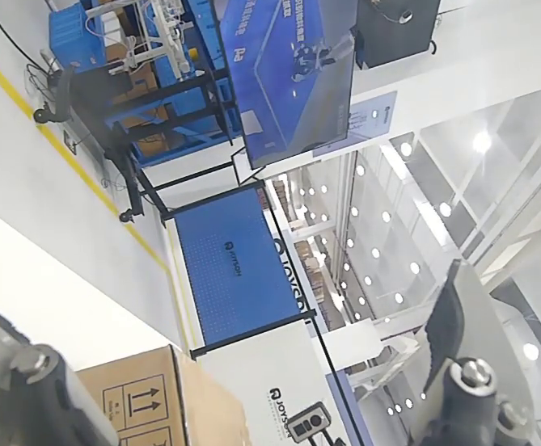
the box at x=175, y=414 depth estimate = 1 foot
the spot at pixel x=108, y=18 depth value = 10 feet
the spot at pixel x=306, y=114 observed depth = 9 feet
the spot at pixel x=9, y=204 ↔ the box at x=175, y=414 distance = 5 feet
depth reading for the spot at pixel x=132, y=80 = 8 feet
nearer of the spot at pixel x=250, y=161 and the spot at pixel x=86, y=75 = The spot at pixel x=86, y=75
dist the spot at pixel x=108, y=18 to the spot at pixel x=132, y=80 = 3 feet
